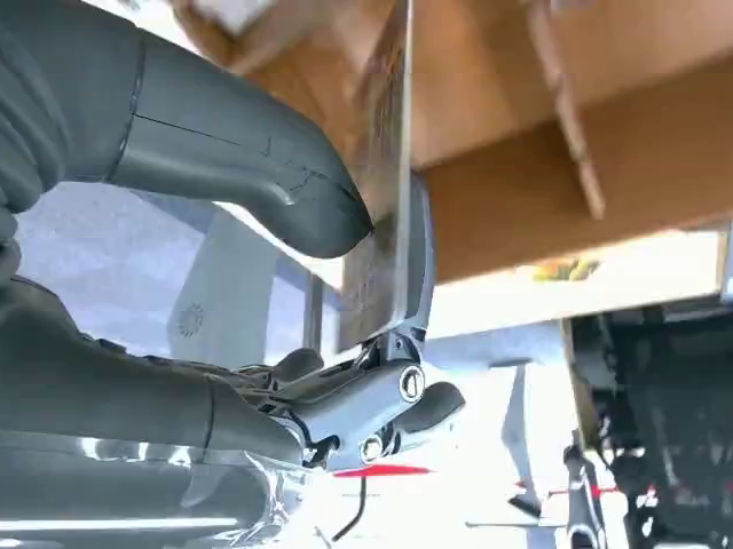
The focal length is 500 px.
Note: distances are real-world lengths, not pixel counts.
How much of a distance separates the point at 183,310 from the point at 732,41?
1.337 metres

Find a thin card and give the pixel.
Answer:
(380, 150)

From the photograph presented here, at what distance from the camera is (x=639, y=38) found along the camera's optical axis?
17.6cm

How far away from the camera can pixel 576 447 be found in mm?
1859

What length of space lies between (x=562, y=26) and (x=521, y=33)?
0.048ft

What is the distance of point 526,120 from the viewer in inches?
8.06

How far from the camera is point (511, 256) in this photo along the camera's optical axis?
19.3 cm

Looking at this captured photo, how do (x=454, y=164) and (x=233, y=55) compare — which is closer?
(x=233, y=55)

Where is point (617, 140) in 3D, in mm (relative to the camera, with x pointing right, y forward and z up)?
(94, 187, 51)

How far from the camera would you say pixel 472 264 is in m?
0.201

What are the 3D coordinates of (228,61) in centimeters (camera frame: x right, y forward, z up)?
(-4.8, 17.0, 7.4)

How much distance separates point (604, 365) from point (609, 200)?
0.891 meters

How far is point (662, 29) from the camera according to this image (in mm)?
173

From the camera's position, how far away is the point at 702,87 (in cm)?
17.6

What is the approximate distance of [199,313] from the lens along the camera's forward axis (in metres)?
1.319

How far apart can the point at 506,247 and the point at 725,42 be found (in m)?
0.102
